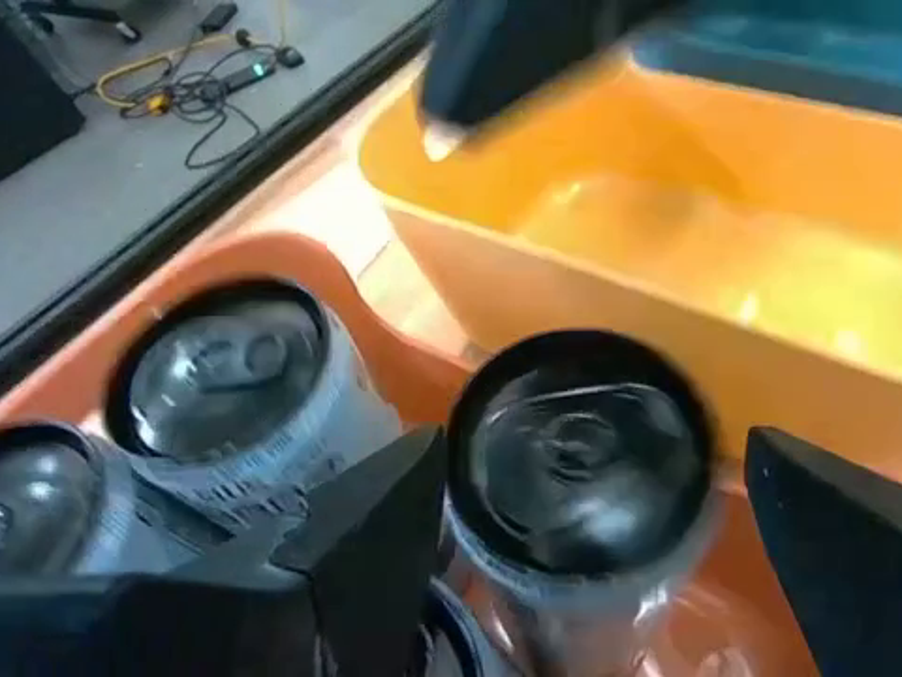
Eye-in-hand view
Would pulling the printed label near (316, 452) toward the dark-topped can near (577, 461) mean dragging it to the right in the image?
yes
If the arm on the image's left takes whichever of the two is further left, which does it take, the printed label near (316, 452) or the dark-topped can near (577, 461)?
the printed label
